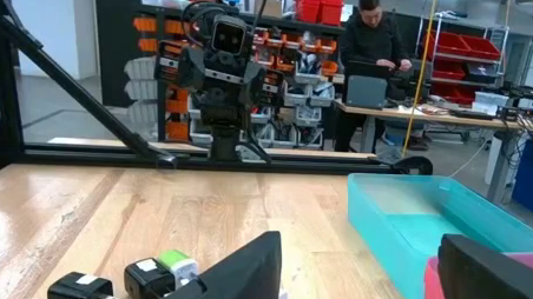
- Which way is the black adapter located at (79, 296) from the gripper, left or right?
- Left.
- In the wrist image, what vertical offset does the black adapter located at (79, 296) have from the end effector's pointing axis? No need to be exact.
- Down: 0.14 m.
- If the end effector travels 0.069 m straight along where it's pointed, does it stop short of the black adapter located at (79, 296)? Reply YES or NO.
- YES.
